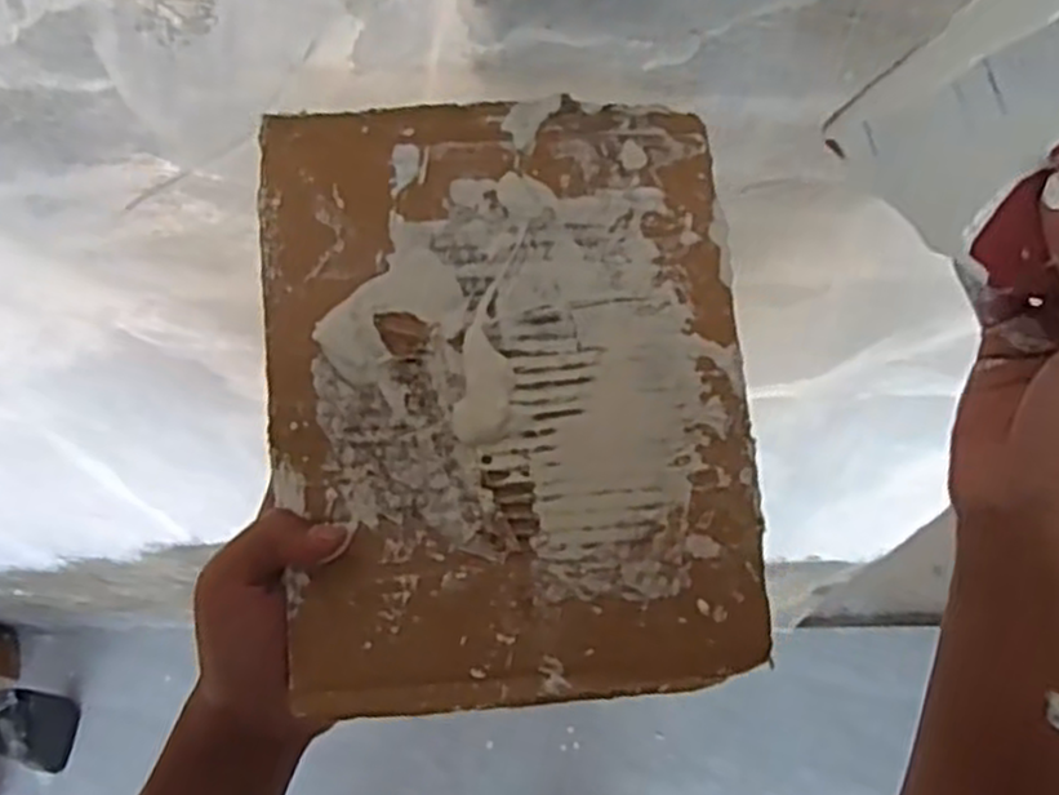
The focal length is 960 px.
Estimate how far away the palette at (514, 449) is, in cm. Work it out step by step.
Endpoints: (514, 103), (514, 707)
Physical size ~ 24.2 cm
Size in pixels = 707 - 103 = 604 px
Depth = focal length * physical size / size in pixels = 960 * 24.2 / 604 = 38.5 cm
